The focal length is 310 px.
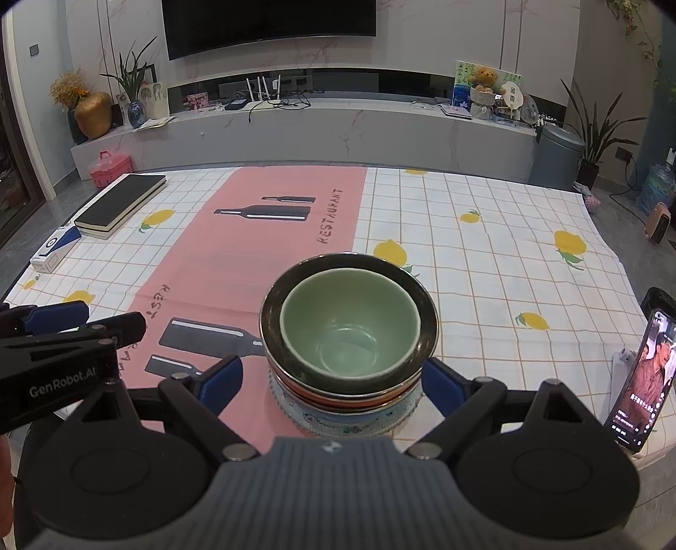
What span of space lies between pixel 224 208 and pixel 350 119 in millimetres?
1140

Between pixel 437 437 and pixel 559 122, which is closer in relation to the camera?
pixel 437 437

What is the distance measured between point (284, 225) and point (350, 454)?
46.2 centimetres

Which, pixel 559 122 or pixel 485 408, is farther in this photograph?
pixel 559 122

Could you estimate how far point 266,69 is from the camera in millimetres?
1459

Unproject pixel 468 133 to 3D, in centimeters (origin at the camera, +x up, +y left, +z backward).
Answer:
(75.3, -67.5, -134.7)

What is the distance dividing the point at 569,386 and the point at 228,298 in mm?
430

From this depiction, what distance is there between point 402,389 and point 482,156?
5.249 ft

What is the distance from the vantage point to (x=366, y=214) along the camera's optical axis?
50.7 cm

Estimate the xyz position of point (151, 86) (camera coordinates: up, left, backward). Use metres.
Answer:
(1.287, 1.181, -1.499)

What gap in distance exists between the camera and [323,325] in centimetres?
24.6

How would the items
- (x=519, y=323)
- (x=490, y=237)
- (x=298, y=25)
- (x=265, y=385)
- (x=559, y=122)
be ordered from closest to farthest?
(x=265, y=385)
(x=519, y=323)
(x=490, y=237)
(x=298, y=25)
(x=559, y=122)

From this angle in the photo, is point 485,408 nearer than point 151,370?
Yes

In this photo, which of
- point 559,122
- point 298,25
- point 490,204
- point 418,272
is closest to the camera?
point 418,272

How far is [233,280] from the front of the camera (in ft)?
1.34

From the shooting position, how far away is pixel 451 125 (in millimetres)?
1338

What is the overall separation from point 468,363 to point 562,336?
0.15 meters

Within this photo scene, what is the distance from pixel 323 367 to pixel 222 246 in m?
0.31

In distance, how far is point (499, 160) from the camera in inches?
55.12

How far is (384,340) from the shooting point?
24.0cm

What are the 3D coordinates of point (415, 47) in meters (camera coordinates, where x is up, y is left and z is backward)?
(1.238, -0.430, -1.269)

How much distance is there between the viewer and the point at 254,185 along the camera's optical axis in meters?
0.60

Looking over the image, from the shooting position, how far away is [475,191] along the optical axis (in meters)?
0.57
